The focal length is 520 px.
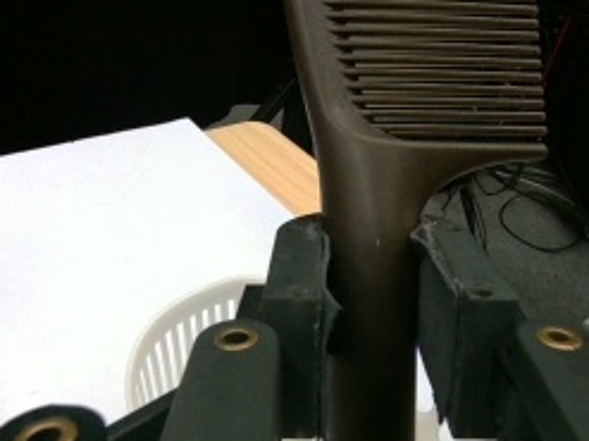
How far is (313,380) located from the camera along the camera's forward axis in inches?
2.90

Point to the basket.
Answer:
(180, 346)

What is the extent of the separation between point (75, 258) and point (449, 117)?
35.3 cm

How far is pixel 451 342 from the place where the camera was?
73 mm

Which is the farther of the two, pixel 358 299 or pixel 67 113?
pixel 67 113

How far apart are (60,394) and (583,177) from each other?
1.583m

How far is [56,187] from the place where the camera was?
1.451 feet

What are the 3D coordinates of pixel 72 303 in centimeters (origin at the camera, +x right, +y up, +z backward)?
(-14.6, -5.5, -35.0)

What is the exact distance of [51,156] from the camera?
1.561ft

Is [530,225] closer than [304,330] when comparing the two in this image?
No

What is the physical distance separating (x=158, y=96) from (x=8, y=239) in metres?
0.549

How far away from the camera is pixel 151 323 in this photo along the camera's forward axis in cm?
22.8

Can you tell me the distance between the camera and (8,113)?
739 millimetres

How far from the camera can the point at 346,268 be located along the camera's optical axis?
0.288ft

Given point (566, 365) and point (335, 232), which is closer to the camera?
point (566, 365)

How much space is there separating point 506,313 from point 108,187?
0.427 meters

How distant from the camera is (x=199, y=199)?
0.456 metres

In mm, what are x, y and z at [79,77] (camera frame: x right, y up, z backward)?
(-315, 210, -782)

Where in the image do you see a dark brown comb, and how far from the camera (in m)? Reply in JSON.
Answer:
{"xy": [418, 51], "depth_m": 0.084}
